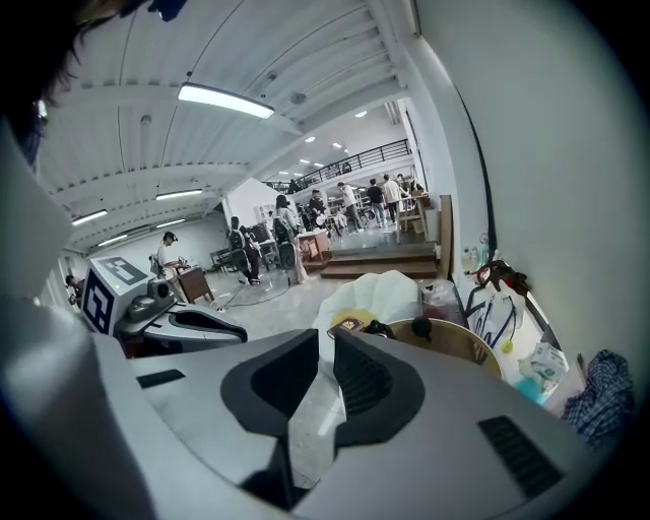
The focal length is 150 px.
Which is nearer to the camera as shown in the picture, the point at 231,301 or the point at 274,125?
the point at 274,125

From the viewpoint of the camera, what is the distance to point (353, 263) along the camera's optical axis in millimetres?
2683

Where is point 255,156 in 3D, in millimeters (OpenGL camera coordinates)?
(-1758, 2449, -3246)

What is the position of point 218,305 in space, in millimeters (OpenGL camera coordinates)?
(-2048, -949, -2517)

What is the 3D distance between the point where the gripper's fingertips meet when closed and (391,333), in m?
0.430

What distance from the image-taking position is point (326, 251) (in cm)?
311.4

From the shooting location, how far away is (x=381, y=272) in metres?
2.138

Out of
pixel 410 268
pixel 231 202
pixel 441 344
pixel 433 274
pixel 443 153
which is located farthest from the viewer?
pixel 231 202

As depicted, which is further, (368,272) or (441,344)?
(368,272)

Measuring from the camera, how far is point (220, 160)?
2816 millimetres

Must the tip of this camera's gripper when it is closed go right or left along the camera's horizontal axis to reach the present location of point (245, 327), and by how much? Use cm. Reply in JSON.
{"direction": "left", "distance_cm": 102.0}

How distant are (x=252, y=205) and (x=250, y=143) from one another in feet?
8.537

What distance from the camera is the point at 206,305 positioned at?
2.605 m

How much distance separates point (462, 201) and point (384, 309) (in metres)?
1.049

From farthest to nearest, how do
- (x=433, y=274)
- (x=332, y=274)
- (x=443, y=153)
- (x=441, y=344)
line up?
(x=332, y=274), (x=433, y=274), (x=443, y=153), (x=441, y=344)

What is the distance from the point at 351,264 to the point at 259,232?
3.474 m

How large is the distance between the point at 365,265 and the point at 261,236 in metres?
3.635

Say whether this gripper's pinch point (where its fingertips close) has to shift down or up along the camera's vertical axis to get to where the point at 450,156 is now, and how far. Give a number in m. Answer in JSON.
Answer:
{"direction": "up", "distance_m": 0.816}

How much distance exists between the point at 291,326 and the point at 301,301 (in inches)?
21.35

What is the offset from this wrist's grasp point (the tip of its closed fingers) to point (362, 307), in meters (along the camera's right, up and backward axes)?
(0.317, -0.396, -1.173)

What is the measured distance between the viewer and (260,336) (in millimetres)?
1513

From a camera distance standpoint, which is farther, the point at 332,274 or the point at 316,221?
the point at 316,221

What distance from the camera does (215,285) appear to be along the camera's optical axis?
374.5cm

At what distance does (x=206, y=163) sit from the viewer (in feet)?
8.640

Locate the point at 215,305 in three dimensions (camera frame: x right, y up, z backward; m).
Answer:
(-2.136, -0.963, -2.532)

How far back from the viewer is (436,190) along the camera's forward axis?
1899mm

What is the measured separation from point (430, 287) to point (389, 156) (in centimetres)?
705.2
